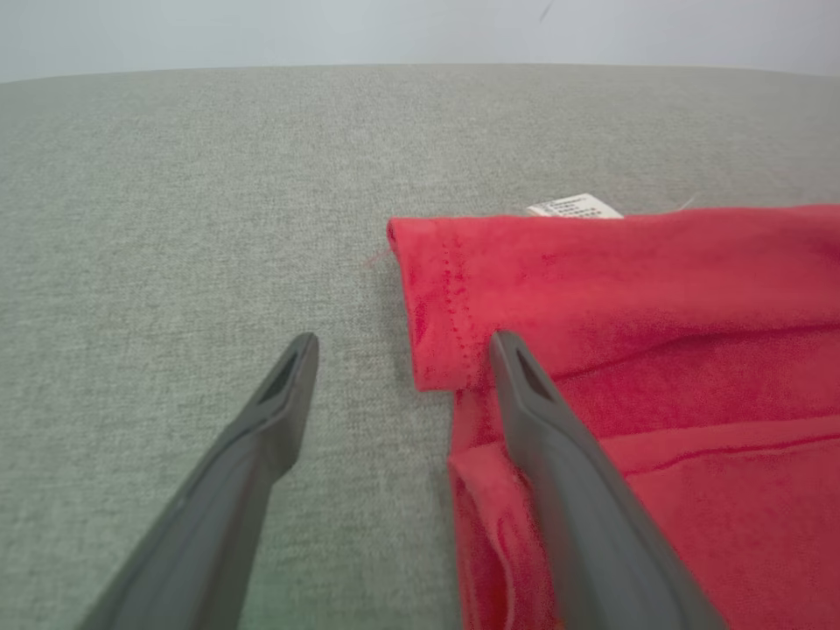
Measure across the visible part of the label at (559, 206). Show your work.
Real size: about 3.3 cm
Endpoints: (529, 206), (608, 206)
Size in pixels = 608 - 529 = 79 px
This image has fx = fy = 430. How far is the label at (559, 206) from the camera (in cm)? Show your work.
Distance = focal length * real size / size in pixels = 430 * 3.3 / 79 = 18.0 cm
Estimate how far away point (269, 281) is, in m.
0.141
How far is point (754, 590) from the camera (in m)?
0.085
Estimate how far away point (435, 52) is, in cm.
45.2
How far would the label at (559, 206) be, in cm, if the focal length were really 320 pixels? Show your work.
Distance = focal length * real size / size in pixels = 320 * 3.3 / 79 = 13.4 cm
